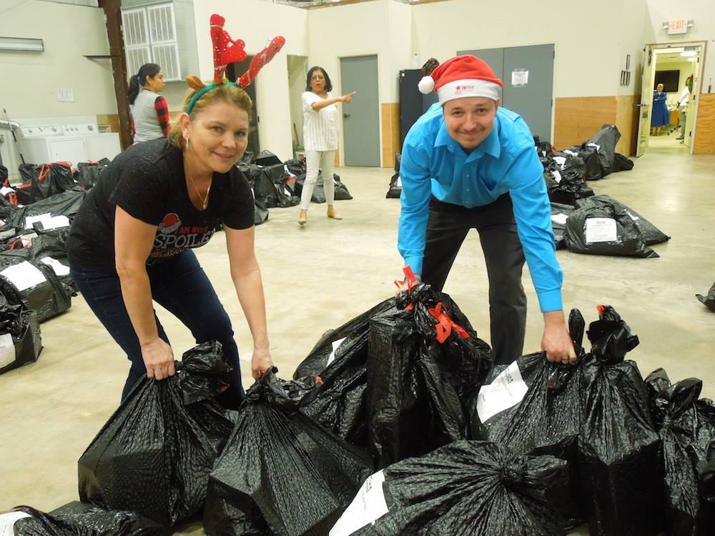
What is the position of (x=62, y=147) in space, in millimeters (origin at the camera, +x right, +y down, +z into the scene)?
(-3630, -1483, 7145)

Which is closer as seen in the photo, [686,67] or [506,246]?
[506,246]

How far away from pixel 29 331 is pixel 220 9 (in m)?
6.55

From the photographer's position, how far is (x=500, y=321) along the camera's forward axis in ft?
6.52

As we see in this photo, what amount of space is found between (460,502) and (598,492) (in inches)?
18.1

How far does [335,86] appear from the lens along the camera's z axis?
1002 cm

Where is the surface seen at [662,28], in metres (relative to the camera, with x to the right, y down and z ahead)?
(5.09, -3.99, 9.70)

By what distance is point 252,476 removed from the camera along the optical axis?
126 cm

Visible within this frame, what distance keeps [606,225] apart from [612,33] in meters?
6.01

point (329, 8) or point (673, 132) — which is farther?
point (673, 132)

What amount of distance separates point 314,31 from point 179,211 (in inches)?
363

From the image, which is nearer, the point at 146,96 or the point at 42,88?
the point at 146,96

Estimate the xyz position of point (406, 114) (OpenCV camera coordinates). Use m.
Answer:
(0.82, -2.55, 9.66)

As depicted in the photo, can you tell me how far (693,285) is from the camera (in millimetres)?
3301

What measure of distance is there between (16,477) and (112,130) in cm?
749

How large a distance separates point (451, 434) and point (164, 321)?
6.48 ft

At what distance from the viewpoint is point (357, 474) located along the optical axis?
1390mm

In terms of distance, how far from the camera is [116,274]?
154 cm

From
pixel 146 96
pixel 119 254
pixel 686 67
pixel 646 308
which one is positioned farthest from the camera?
pixel 686 67

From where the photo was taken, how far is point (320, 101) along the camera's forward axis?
4934 mm

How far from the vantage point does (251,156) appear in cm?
686

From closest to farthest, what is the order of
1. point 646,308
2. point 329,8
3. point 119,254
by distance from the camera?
point 119,254, point 646,308, point 329,8

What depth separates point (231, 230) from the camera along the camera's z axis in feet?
5.02
